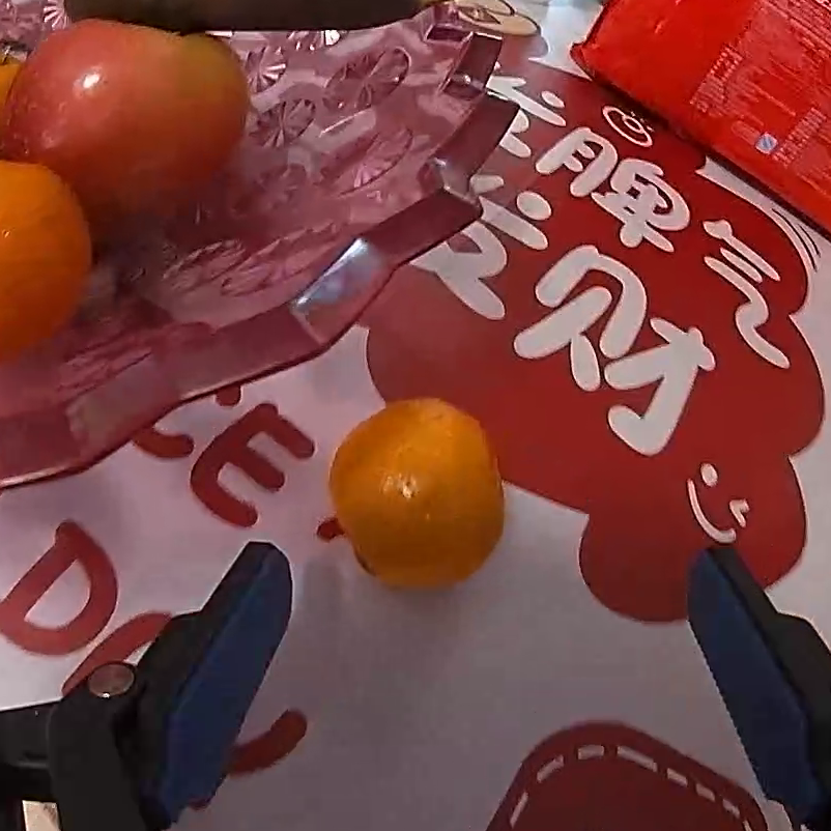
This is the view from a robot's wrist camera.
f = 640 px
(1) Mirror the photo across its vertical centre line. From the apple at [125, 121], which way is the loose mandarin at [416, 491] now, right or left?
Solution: Left
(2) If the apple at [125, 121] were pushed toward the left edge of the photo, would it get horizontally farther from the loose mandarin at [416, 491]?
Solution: Yes
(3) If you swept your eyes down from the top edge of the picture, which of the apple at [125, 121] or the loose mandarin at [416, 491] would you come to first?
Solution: The apple
